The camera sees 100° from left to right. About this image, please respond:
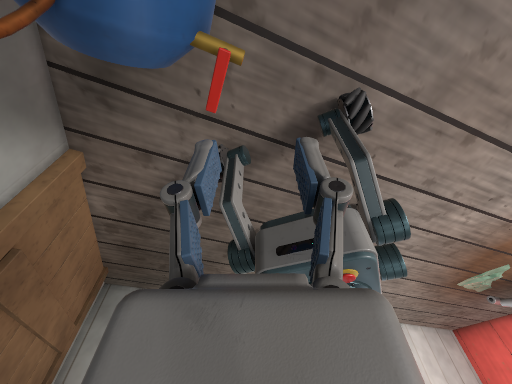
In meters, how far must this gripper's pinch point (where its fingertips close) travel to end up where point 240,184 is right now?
0.424

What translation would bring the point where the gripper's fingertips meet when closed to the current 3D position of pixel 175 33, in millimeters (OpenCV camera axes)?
(-94, -167, 114)

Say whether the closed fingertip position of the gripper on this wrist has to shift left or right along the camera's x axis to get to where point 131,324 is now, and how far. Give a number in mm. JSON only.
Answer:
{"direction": "left", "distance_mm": 29}

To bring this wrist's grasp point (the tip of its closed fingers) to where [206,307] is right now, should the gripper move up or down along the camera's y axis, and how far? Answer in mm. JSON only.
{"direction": "down", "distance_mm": 44}

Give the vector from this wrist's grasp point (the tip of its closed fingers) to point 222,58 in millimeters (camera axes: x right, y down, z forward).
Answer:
(-43, -153, 138)

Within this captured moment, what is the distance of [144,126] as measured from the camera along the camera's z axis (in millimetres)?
628

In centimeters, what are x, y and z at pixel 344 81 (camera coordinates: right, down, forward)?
(22.4, -27.9, 54.3)

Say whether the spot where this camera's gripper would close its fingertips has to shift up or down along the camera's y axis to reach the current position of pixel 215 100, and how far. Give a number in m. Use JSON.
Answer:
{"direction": "up", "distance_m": 0.116}

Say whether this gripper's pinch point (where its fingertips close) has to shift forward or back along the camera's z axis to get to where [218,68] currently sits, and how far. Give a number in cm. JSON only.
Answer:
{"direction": "forward", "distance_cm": 14.6}

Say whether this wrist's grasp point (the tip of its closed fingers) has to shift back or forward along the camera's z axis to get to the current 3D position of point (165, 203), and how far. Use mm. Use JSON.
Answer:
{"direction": "back", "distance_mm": 36}

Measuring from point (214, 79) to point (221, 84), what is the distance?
1.1 cm

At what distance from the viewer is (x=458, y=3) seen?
44.0 cm

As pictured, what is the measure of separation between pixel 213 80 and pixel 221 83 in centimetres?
1.1

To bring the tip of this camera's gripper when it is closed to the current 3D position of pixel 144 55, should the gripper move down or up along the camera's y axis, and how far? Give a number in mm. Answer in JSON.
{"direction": "up", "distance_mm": 153}

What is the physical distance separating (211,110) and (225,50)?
0.265 feet

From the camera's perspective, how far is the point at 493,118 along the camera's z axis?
611mm

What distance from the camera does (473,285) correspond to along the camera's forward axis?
4.597 feet

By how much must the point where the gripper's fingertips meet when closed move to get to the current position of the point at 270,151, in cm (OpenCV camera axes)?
(4.6, -11.3, 55.2)

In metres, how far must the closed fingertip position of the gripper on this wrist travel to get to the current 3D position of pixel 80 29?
0.252

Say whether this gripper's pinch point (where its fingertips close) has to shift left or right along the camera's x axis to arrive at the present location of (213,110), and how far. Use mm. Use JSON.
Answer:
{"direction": "left", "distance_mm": 64}
